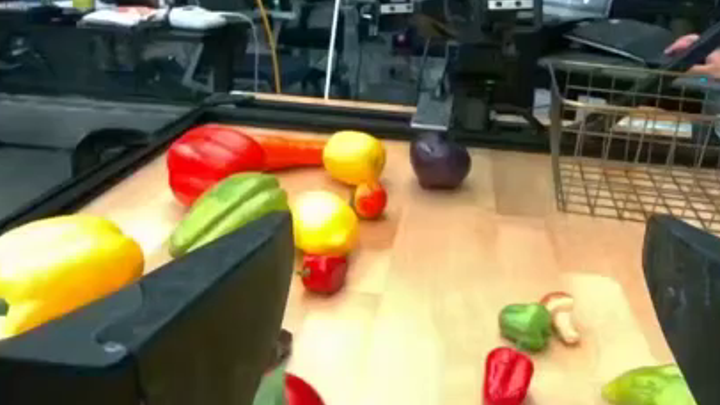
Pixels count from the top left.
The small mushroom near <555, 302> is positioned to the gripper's right.
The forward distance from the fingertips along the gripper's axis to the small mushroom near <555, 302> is 23.8cm.
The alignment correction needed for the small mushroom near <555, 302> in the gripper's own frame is 8.2cm right and 19.1cm down.
